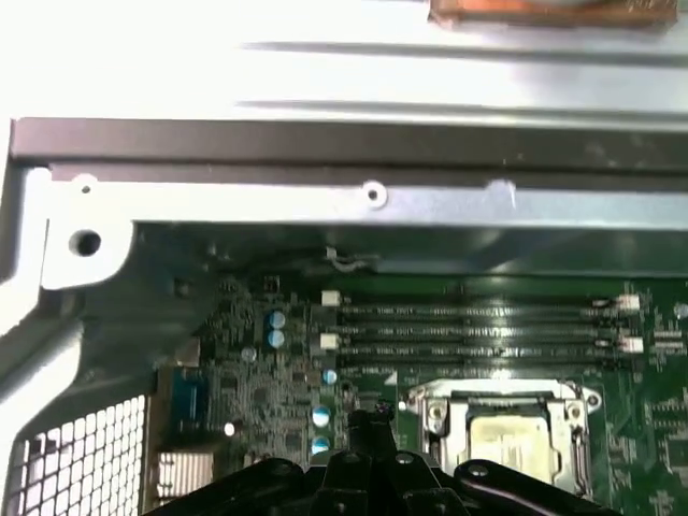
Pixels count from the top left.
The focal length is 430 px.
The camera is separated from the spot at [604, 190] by 0.08 m.
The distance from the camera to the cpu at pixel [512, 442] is 0.21 m.
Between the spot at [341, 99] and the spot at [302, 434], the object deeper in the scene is the spot at [341, 99].
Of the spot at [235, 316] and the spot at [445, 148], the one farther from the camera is the spot at [235, 316].
